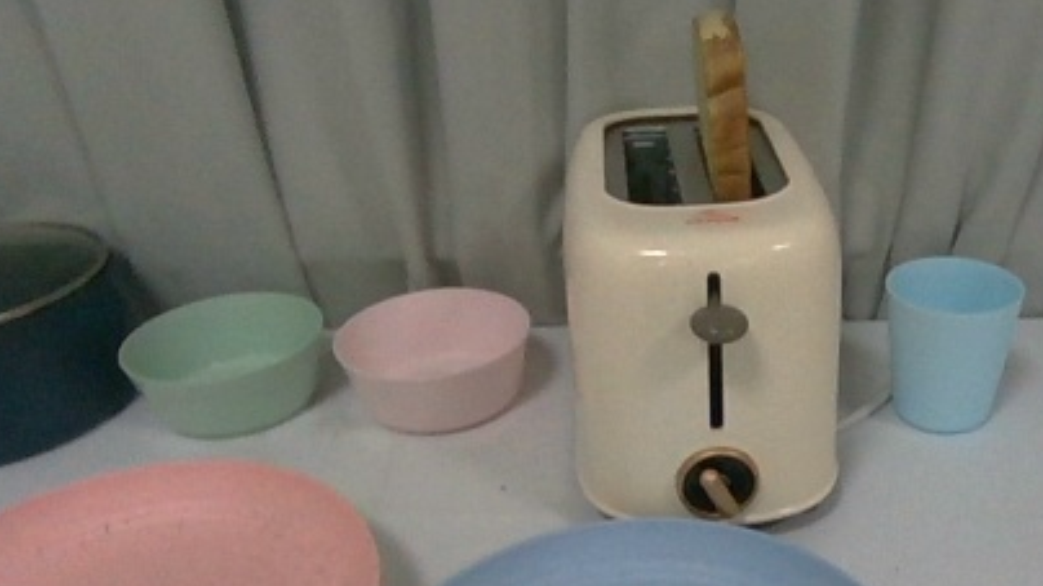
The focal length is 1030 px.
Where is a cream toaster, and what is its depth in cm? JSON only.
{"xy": [703, 298], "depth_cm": 44.9}
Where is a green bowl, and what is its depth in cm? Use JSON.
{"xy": [228, 388], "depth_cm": 59.7}
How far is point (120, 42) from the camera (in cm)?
59.6
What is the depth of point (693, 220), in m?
0.459
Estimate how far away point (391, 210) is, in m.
0.667
